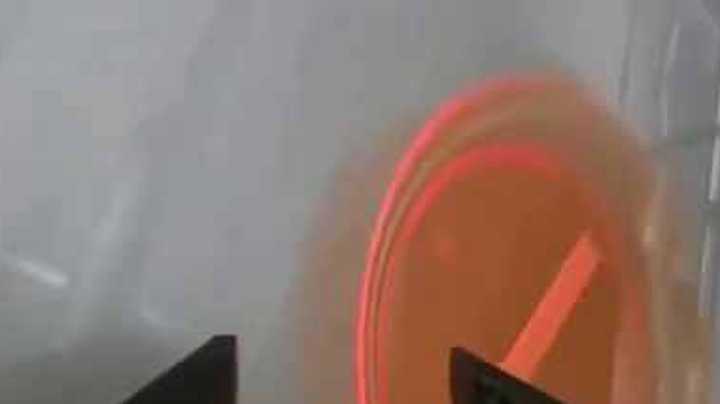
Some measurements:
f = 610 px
What is the range offset of the spot at (231, 119) behind the spot at (31, 161)? No need to be exact. Tell me briefly.
My estimate is 0.03 m.
Less than 0.37 m from the camera: is that where the spot at (530, 19) is?
yes
Please report the distance between the lens and the spot at (482, 2). No need to be exact. Tell me briefly.
0.20 m or so.
need distance the spot at (530, 19) to the spot at (482, 2)
No need to be exact. Tell me briefly.
I get 0.02 m.
What is the true 3D distance from the spot at (231, 119) to the spot at (27, 146)? No need to be exact. Tell me briefly.
Roughly 0.04 m in a straight line.
the camera and the spot at (27, 146) more than 0.048 m apart?
yes
